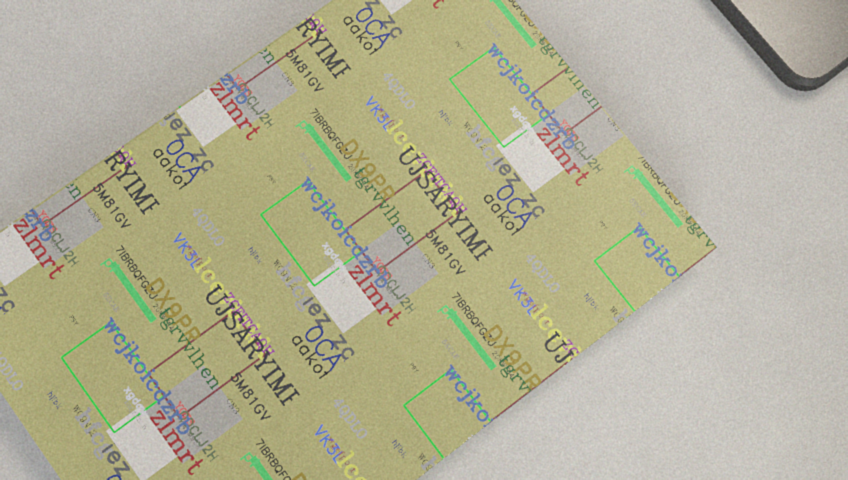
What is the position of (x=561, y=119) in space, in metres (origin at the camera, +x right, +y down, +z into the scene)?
(0.041, -0.036, 0.379)

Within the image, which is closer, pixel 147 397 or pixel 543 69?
pixel 147 397

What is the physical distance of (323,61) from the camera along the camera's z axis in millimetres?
381

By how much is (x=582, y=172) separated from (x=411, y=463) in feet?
0.325

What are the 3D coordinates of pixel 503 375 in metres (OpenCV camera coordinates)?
(0.023, 0.039, 0.362)

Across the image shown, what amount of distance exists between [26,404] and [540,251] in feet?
0.504

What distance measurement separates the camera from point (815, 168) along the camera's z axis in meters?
0.390

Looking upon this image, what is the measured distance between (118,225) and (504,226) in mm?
113

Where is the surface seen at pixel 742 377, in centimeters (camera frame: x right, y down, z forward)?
(9.5, 4.1, 37.6)

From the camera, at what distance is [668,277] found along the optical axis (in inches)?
14.53

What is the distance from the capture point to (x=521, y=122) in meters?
0.378

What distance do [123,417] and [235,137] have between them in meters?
0.088

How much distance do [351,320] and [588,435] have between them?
7.8cm

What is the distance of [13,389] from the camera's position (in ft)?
1.176

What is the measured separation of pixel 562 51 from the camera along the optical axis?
0.396m

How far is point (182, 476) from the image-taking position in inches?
13.94

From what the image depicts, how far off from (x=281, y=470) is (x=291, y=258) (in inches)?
2.40

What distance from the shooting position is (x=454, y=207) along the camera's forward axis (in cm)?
37.2

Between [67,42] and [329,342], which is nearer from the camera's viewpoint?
[329,342]

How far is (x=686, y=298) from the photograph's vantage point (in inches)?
14.98
